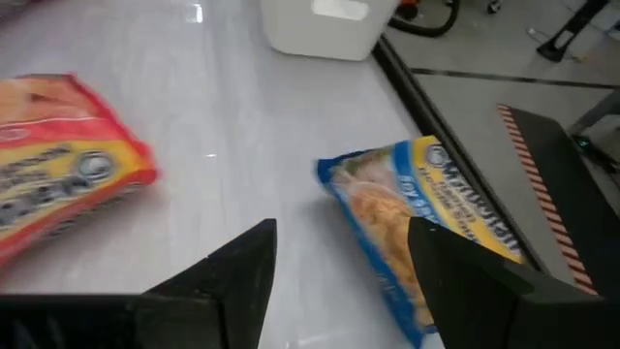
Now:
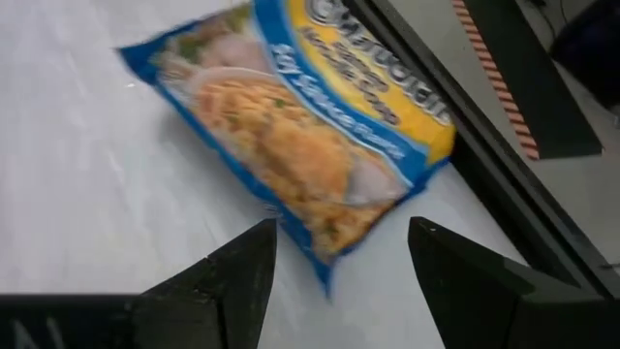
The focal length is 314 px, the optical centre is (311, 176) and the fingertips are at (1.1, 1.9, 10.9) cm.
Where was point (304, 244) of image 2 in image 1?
[405, 313]
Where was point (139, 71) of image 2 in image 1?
[321, 174]
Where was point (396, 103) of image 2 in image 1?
[480, 232]
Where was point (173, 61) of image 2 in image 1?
[341, 172]
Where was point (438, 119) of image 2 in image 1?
[511, 251]
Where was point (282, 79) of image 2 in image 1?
[404, 198]
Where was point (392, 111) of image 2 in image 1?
[477, 237]
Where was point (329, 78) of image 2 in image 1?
[435, 204]
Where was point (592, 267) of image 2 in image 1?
out of view
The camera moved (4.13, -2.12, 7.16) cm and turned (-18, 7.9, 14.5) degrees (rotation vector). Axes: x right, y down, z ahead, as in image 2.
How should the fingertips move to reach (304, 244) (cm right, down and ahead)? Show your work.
Match in image 1: (405, 313)
Lens distortion: small
With the camera's turn undone = (405, 313) rotated by (18, -7.9, -14.5) degrees = (371, 186)
Parallax in x = 371 - 304 = 67 px
Pixels from centre = 371 - 311 = 60 px
Depth = (focal length · move right - pixels from centre · move ahead) / parallax = (314 · 4.13 - 60 · 7.16) / 67 = (1296.82 - 429.6) / 67 = 867.22 / 67 = 12.9 cm
Right of the camera = (x - centre x) · depth / focal length = (304 - 311) · 12.9 / 314 = -0.3 cm
Down from the camera = (y - centre y) · depth / focal length = (244 - 176) · 12.9 / 314 = 2.8 cm
Offset = (right, down, depth) - fingertips = (-0.3, 2.8, 12.9) - (1.1, 1.9, 10.9) = (-1.4, 0.9, 2.0) cm
Is that point where the fingertips would close? no
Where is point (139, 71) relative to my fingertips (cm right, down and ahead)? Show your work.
Match in image 1: (321, 174)
Lens distortion: small
With the camera's turn undone = (321, 174) rotated by (18, -7.9, -14.5) degrees = (263, 75)
Parallax in x = 263 - 139 = 124 px
Pixels from centre = 263 - 311 = -48 px
Depth = (focal length · move right - pixels from centre · move ahead) / parallax = (314 · 4.13 - (-48) · 7.16) / 124 = (1296.82 - (-343.68)) / 124 = 1640.5 / 124 = 13.2 cm
Right of the camera = (x - centre x) · depth / focal length = (139 - 311) · 13.2 / 314 = -7.2 cm
Down from the camera = (y - centre y) · depth / focal length = (71 - 176) · 13.2 / 314 = -4.4 cm
Offset = (right, down, depth) - fingertips = (-7.2, -4.4, 13.2) - (1.1, 1.9, 10.9) = (-8.3, -6.3, 2.3) cm
Is that point where the fingertips would close? no
